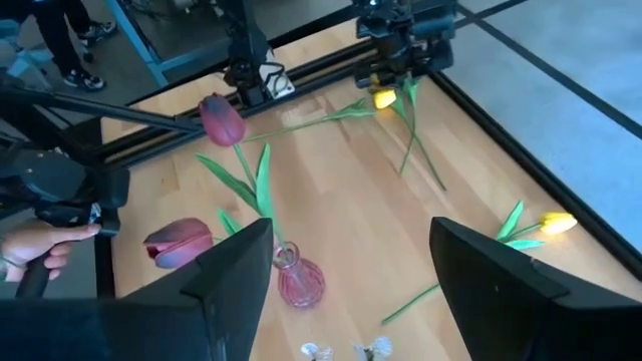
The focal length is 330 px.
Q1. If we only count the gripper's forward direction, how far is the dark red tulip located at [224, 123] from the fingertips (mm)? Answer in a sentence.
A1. Looking down the gripper's axis, the fingertips are behind the dark red tulip located at [224, 123] by 179 mm.

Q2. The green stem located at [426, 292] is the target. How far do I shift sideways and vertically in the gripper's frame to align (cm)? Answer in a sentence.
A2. The alignment correction needed for the green stem located at [426, 292] in the gripper's own frame is 14.6 cm right and 27.0 cm down.

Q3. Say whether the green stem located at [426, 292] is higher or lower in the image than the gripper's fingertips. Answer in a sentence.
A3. In the image, the green stem located at [426, 292] appears lower than the gripper's fingertips.

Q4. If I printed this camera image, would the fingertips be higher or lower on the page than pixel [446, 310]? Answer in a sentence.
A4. In the camera image, the fingertips appear higher than pixel [446, 310].

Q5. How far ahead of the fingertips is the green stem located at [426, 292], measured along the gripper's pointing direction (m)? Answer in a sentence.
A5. The approach-axis offset between the TCP and the green stem located at [426, 292] is 0.296 m.

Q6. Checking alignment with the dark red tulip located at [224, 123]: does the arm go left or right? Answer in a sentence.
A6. To reach the dark red tulip located at [224, 123], the hand has to go left.

